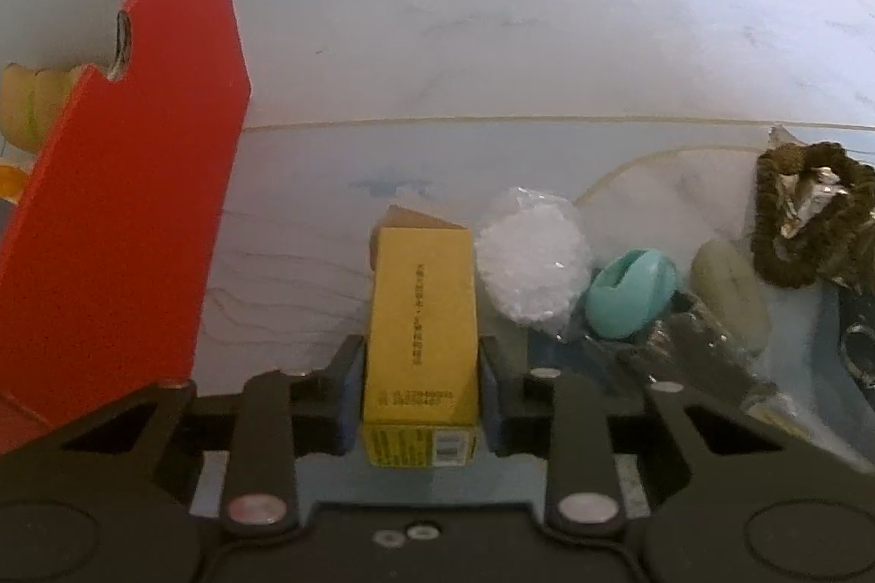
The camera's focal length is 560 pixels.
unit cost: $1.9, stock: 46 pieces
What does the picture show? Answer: A black gripper is around a yellow box on a pale surface, with a red object on the left and a white bundle in clear plastic, a teal item and other small things on the right.
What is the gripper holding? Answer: It is holding a small yellow box with dark printed text between its jaws.
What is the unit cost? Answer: $1.9
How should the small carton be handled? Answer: Grip its sides gently, without crushing it.
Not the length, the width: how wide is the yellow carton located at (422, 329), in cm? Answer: 2.9 centimetres
